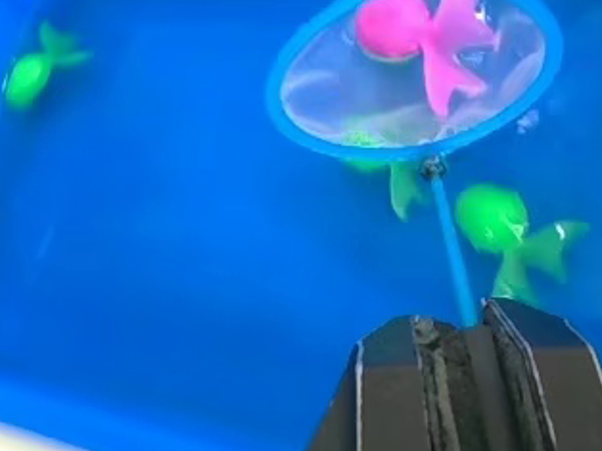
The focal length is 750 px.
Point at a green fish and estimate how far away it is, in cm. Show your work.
Pixel: (27, 79)
Opposite edges: (4, 95), (70, 37)
Size in pixels = √((70 - 4)² + (95 - 37)²) = 88 px
Real size ≈ 3.4 cm
Distance = focal length × real size / size in pixels = 750 × 3.4 / 88 = 29.0 cm
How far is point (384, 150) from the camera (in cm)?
19.0
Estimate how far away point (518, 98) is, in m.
0.18
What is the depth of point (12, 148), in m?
0.28
